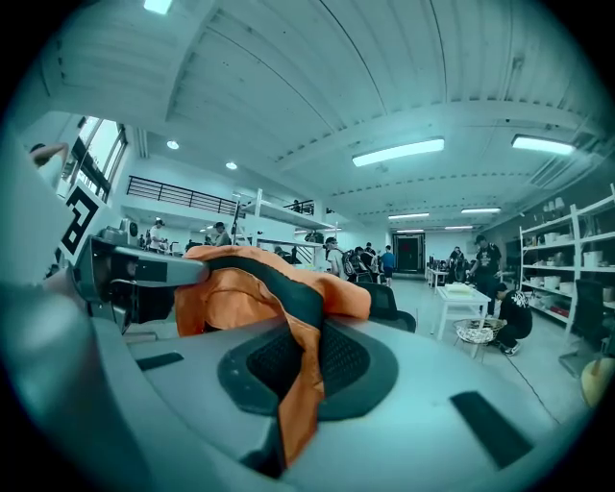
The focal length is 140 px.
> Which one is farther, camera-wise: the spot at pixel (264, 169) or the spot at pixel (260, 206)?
My answer is the spot at pixel (264, 169).
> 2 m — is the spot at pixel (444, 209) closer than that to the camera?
No.
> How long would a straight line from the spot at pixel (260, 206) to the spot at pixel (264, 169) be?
I'd say 1.12 m.
